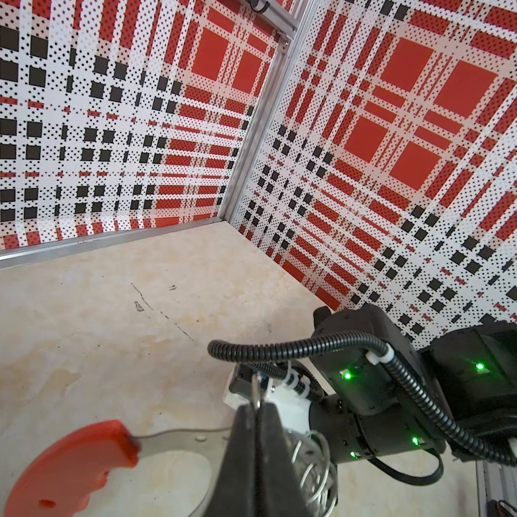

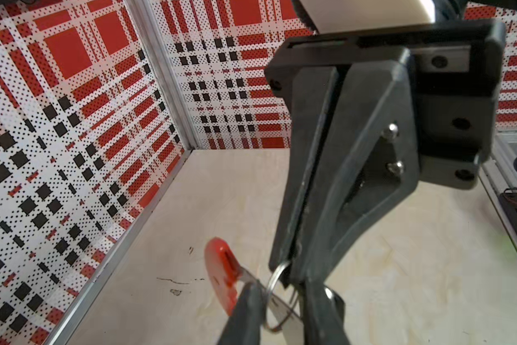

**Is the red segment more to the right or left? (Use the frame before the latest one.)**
right

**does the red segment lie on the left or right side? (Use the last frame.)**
left

